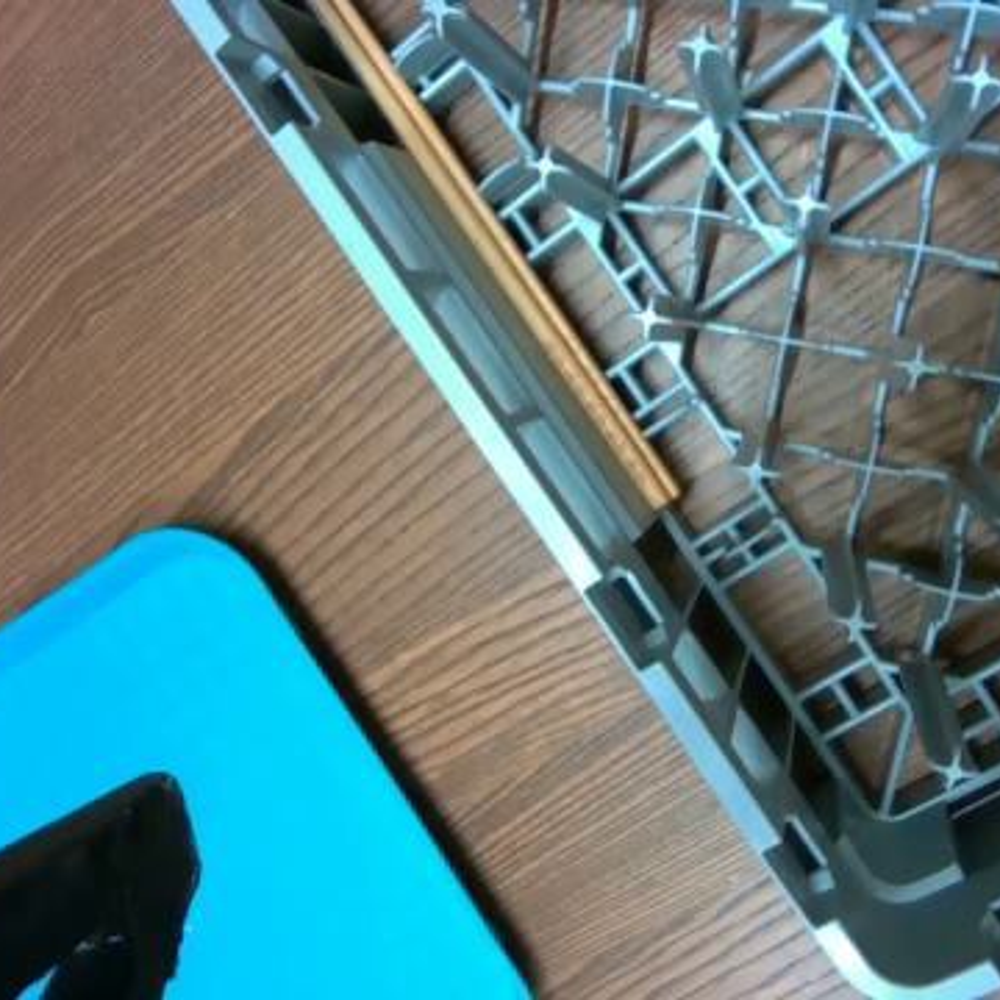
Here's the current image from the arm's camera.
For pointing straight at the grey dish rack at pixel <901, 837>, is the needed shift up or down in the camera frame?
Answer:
down
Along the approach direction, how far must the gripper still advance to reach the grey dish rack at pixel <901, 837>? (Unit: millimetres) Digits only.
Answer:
179
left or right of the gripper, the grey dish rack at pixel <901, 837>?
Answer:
right
